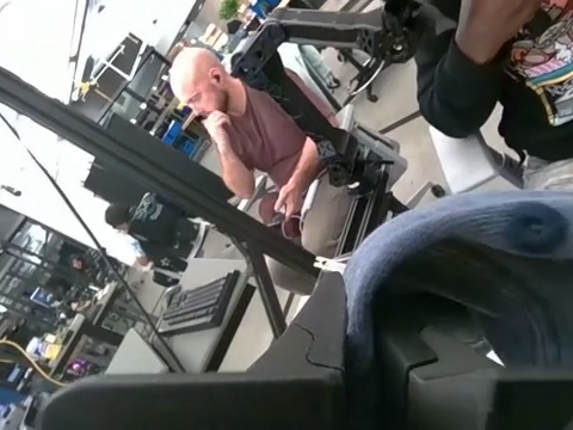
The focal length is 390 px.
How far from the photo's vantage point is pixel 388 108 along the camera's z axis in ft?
9.750

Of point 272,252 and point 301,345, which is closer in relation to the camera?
point 301,345

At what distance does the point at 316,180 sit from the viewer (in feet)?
5.088

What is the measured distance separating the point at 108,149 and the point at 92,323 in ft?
10.080

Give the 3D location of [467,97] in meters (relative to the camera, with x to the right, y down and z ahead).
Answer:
(0.311, -0.202, 0.647)

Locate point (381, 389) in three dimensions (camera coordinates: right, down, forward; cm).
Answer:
(1.8, 3.4, 7.3)

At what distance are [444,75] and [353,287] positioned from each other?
669 mm

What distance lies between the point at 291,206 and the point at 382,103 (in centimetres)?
206.4

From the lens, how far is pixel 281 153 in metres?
1.537

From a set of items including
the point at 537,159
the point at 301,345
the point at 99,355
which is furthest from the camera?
the point at 99,355

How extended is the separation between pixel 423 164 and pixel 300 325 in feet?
7.680

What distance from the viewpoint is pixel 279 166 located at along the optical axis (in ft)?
5.154

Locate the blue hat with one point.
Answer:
(518, 276)

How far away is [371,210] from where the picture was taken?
31.82 inches

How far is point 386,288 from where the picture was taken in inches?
3.58

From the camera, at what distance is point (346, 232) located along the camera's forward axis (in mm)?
836

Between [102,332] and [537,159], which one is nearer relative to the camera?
[537,159]

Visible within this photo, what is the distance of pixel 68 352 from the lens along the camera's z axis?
297.9cm
